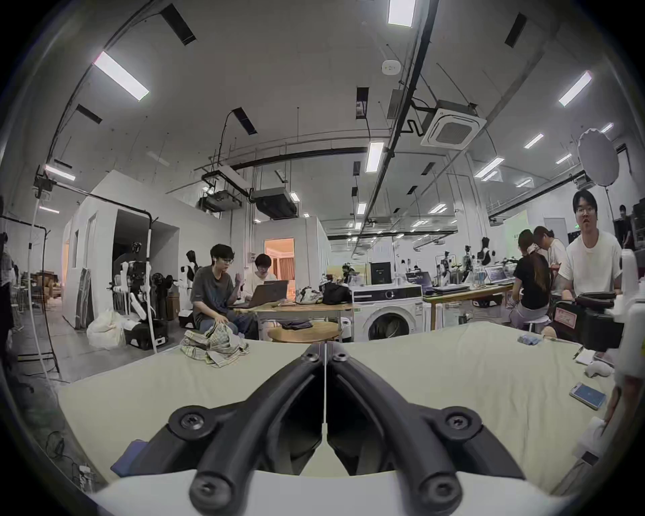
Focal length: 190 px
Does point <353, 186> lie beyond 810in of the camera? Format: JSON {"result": false}
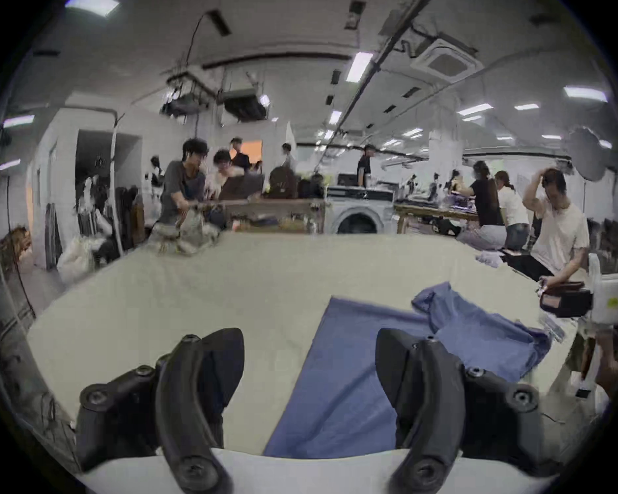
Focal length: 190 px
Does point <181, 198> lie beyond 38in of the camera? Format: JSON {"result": true}
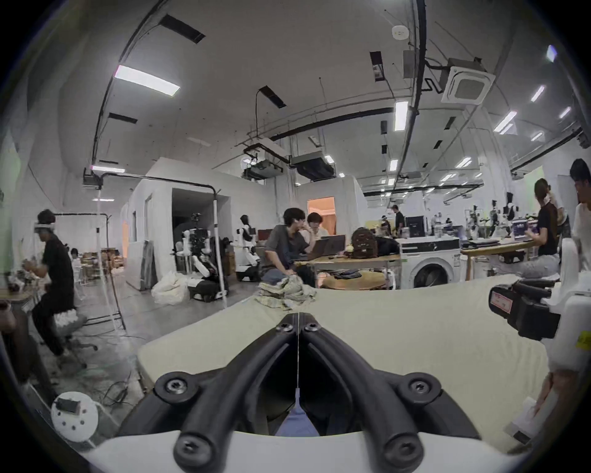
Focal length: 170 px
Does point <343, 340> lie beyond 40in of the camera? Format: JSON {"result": false}
